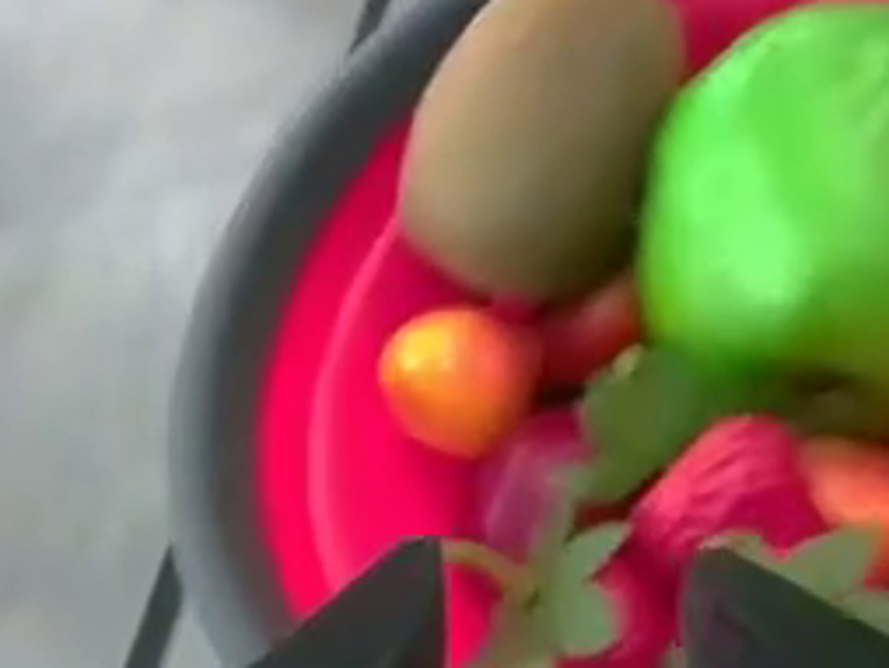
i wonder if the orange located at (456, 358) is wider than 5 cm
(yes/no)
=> no
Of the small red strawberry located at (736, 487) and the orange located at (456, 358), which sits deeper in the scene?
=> Looks like the orange.
